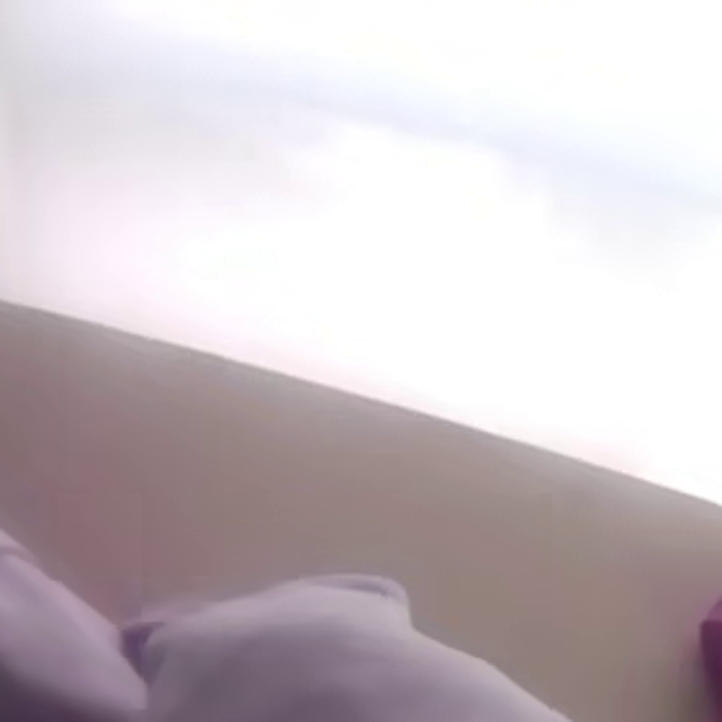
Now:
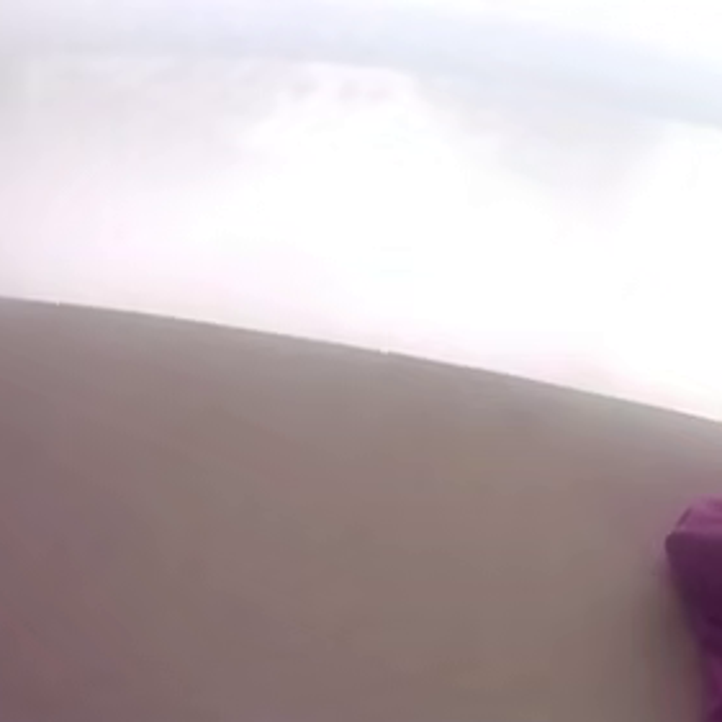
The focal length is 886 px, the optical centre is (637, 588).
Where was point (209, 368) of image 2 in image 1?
[279, 416]
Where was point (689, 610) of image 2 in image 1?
[714, 692]
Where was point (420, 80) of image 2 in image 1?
[499, 160]
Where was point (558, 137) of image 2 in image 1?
[626, 228]
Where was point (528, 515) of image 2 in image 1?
[570, 589]
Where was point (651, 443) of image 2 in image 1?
[689, 531]
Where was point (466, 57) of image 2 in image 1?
[545, 143]
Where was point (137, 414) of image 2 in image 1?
[208, 453]
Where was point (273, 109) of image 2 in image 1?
[356, 169]
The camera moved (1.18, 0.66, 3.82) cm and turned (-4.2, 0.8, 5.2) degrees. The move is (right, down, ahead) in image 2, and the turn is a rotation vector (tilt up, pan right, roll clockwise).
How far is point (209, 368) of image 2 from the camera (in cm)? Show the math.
In image 1: (279, 416)
Lens distortion: too large to triangulate
Estimated depth ≈ 51.6 cm
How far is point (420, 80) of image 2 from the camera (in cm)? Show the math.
In image 1: (499, 160)
Lens distortion: too large to triangulate
Estimated depth ≈ 56.0 cm
